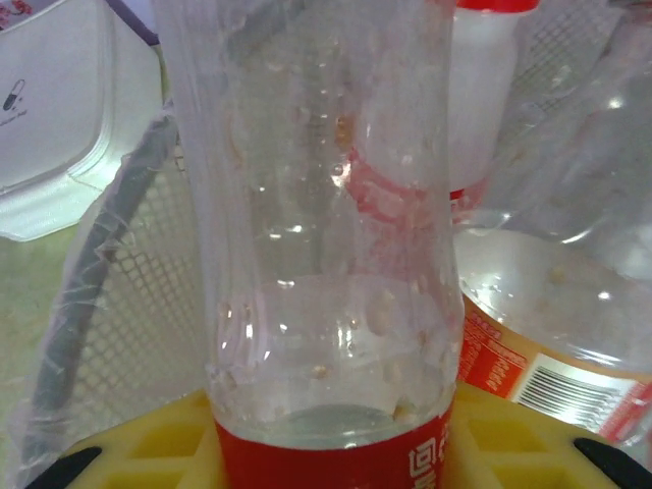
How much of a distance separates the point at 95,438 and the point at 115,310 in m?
0.045

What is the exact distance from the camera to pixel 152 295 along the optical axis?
114 millimetres

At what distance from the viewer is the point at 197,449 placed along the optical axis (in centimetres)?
6.4

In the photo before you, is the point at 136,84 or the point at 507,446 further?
the point at 136,84

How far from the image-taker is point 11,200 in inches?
16.01

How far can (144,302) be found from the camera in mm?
113

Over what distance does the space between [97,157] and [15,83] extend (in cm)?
16.4

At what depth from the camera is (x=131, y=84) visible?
0.433 metres

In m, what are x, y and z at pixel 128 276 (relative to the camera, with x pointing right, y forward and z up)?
(-0.055, 0.108, -0.009)

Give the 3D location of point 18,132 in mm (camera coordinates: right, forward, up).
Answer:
(-328, 415, 119)

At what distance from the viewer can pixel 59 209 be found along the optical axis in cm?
43.8

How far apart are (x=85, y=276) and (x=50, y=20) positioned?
19.68 inches

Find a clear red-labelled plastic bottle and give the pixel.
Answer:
(326, 255)

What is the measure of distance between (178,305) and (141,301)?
1.2 centimetres

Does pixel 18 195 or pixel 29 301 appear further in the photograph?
pixel 29 301

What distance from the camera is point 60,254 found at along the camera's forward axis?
48.0cm

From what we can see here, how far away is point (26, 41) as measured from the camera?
1.473 feet

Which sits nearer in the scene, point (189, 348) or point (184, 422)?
point (184, 422)
